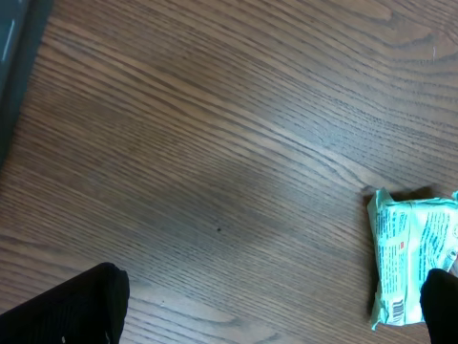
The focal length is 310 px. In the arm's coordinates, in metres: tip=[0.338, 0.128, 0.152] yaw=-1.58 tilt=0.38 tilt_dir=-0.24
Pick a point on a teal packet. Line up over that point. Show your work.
Teal packet: pixel (416, 225)
Spot straight below the gripper: (252, 197)
Offset right in the image ≈ 0.125 m
Offset up in the image ≈ -0.019 m
Image right, in the arm's axes = (cos(yaw), sin(yaw)) = (cos(-1.58), sin(-1.58)) = (-0.009, -1.000)
Image up, in the arm's axes = (-sin(yaw), cos(yaw)) = (1.000, -0.009)
Move = offset right · image right + offset up · image up = 0.125 · (-0.009, -1.000) + (-0.019) · (1.000, -0.009) = (-0.020, -0.125) m
Target = tip + move = (0.338, 0.128) + (-0.020, -0.125) = (0.318, 0.003) m
Length of the move = √((-0.020)² + (-0.125)²) = 0.127 m
Lined up before moving (within 0.02 m)? 0.127 ≥ 0.02, so no
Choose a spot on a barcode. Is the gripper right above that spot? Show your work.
Barcode: pixel (399, 305)
Spot straight below the gripper: (252, 197)
Offset right in the image ≈ 0.119 m
Offset up in the image ≈ -0.087 m
Image right, in the arm's axes = (cos(yaw), sin(yaw)) = (cos(-1.58), sin(-1.58)) = (-0.009, -1.000)
Image up, in the arm's axes = (-sin(yaw), cos(yaw)) = (1.000, -0.009)
Move = offset right · image right + offset up · image up = 0.119 · (-0.009, -1.000) + (-0.087) · (1.000, -0.009) = (-0.088, -0.118) m
Target = tip + move = (0.338, 0.128) + (-0.088, -0.118) = (0.250, 0.010) m
Length of the move = √((-0.088)² + (-0.118)²) = 0.147 m
Lined up (within 0.02 m)? 0.147 ≥ 0.02, so no
